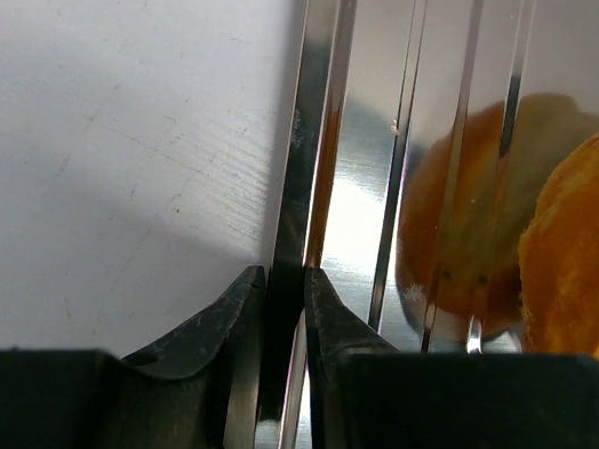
Between the surface at [538, 48] and the surface at [455, 314], how far is it (millimeters)? A rough figure will do.
=> 104
What depth would a depth sensor at the camera report for the surface at [455, 314] (millimeters)? A rough figure will do.
=> 170
From where the camera is, is the surface at [149, 210] the more distant one compared to the surface at [580, 21]?
=> Nope
Is the surface at [538, 48] or the surface at [70, 347] the nearer one?
=> surface at [70, 347]
